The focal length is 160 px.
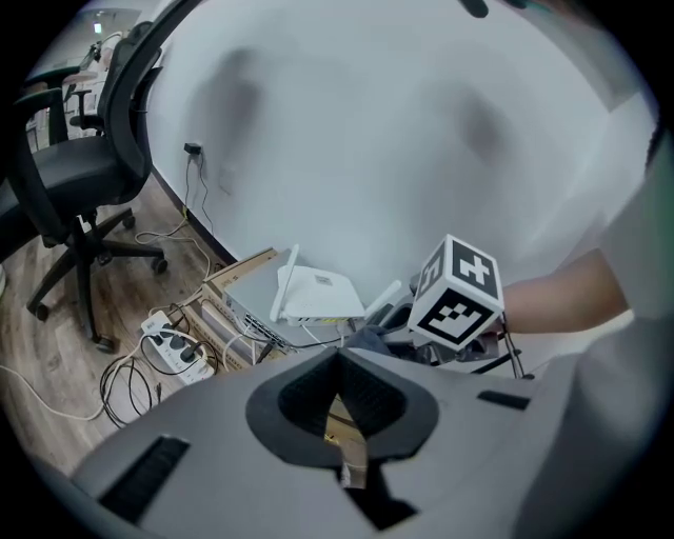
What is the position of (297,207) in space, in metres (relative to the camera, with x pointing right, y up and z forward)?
(-0.112, 0.172, 0.422)

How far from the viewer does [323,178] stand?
362 millimetres

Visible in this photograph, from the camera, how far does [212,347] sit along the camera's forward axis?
1.010ft

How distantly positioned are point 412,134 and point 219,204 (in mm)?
680

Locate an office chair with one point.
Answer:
(88, 191)

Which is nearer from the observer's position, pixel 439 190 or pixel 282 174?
pixel 439 190

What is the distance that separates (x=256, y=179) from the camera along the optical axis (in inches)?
16.65

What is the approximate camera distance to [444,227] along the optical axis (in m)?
0.32

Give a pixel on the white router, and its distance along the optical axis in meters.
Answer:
(316, 295), 0.288 meters

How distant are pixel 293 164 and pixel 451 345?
19.10 inches

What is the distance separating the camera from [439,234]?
1.072 ft

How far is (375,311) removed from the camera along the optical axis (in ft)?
1.12

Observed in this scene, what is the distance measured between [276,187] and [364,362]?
1.578ft

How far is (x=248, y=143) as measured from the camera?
376 mm

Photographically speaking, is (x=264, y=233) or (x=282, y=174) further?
(x=264, y=233)

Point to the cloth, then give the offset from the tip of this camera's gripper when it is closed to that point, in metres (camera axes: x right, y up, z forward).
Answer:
[369, 336], offset (0.040, -0.049, 0.119)

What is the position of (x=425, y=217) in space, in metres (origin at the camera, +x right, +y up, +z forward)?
(0.200, 0.117, 0.323)

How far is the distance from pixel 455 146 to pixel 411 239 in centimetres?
22.9

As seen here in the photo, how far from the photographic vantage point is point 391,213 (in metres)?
0.35

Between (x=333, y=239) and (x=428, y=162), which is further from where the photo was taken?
(x=333, y=239)
